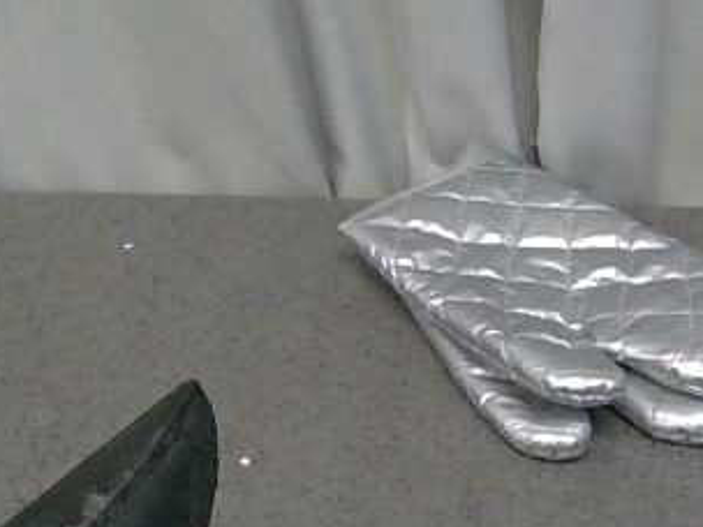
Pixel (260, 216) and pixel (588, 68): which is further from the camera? Pixel (260, 216) is the farther one.
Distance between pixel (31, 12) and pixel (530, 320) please ~39.6 centimetres
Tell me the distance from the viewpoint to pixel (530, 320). Estimated at 50.2 centimetres.
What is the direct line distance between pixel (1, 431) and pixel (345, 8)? That's roughly 32.7 centimetres.
